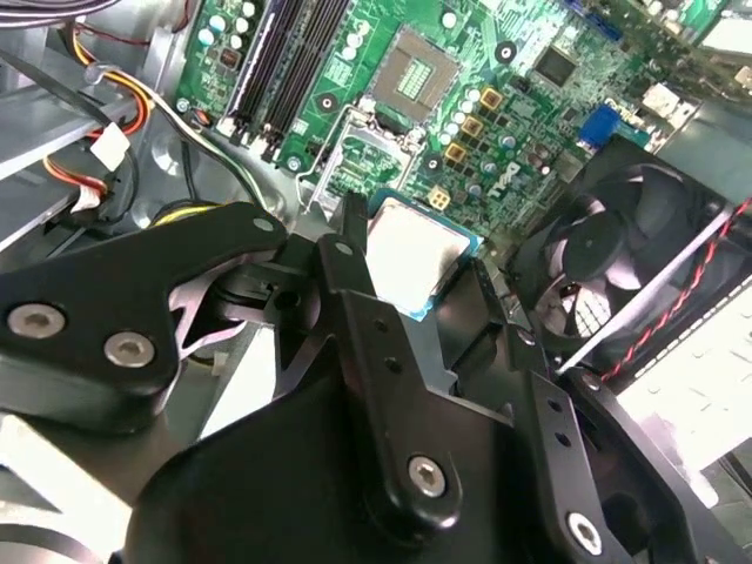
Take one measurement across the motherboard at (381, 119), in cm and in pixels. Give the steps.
Actual span ≈ 26.6 cm
Edges: (210, 119), (680, 119)
Apparent span = 680 − 210 = 470 px
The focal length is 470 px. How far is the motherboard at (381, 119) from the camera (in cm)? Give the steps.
Depth = focal length × actual span ÷ apparent span = 470 × 26.6 ÷ 470 = 26.6 cm
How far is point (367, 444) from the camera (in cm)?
6.6
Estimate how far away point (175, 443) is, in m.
0.066
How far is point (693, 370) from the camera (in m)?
0.178
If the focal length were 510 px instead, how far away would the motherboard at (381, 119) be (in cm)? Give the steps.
Depth = focal length × actual span ÷ apparent span = 510 × 26.6 ÷ 470 = 28.9 cm
